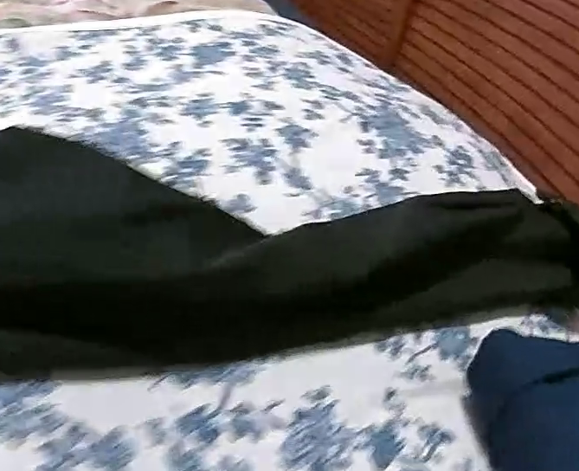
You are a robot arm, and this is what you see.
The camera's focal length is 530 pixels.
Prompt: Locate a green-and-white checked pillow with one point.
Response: green-and-white checked pillow not visible

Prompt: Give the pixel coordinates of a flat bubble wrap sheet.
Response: no flat bubble wrap sheet visible

